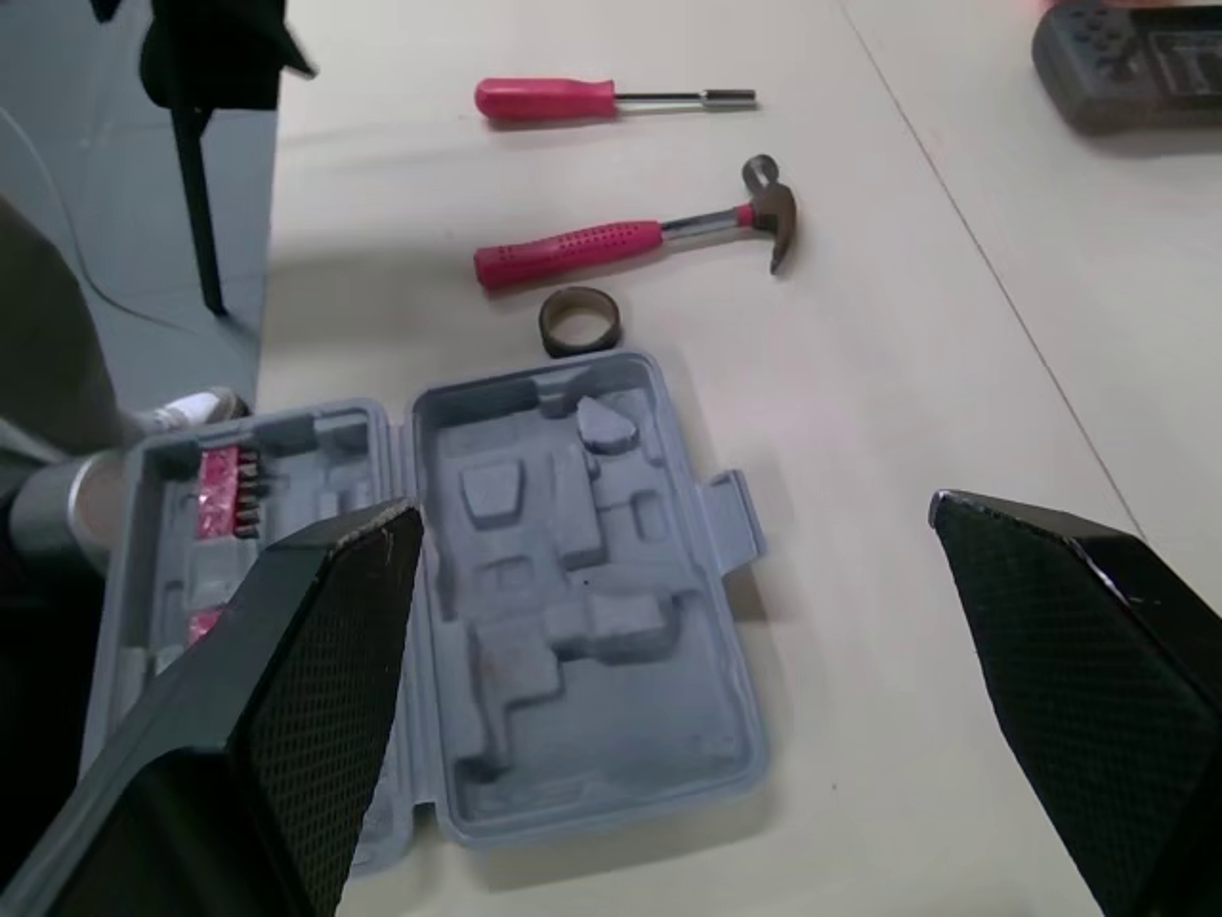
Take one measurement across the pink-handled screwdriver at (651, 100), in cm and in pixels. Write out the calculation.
Physical size ≈ 17.4 cm
Opposite edges: (476, 100), (755, 100)
Apparent size = 755 − 476 = 279 px
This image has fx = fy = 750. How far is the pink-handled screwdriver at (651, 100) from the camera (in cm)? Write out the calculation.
Distance from the camera = focal length × physical size / apparent size = 750 × 17.4 / 279 = 46.8 cm
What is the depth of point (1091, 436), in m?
0.345
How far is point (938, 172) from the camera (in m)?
0.437
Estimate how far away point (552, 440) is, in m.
0.348
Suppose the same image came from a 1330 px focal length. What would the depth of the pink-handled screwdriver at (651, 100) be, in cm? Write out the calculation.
Distance from the camera = focal length × physical size / apparent size = 1330 × 17.4 / 279 = 82.9 cm
